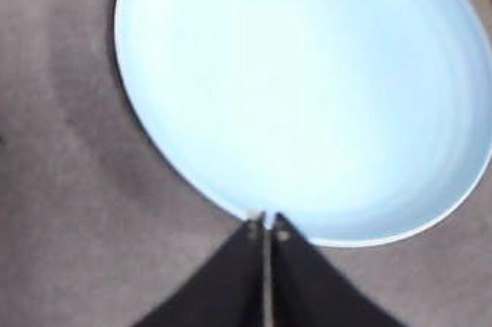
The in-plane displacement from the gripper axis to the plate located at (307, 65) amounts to 2.1 centimetres to the right and 3.3 centimetres down.
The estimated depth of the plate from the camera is 34.8 centimetres.
